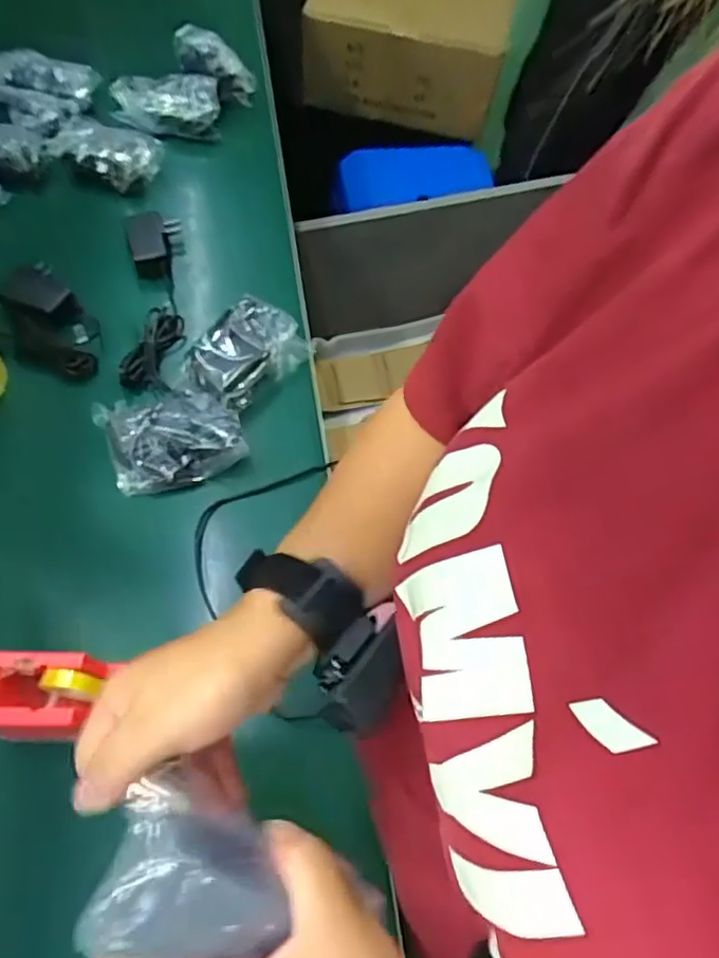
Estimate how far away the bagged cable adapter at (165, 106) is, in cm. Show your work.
Opposite edges: (110, 96), (220, 104)
True span ~ 13.7 cm
Apparent span = sqrt((220 - 110)**2 + (104 - 96)**2) = 110 px
Focal length ~ 660 px
Distance from the camera = focal length * true span / apparent span = 660 * 13.7 / 110 = 82.2 cm
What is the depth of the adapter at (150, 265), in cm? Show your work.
Opposite edges: (155, 211), (148, 388)
True span ~ 18.8 cm
Apparent span = sqrt((155 - 148)**2 + (388 - 211)**2) = 177 px
Distance from the camera = focal length * true span / apparent span = 660 * 18.8 / 177 = 70.1 cm
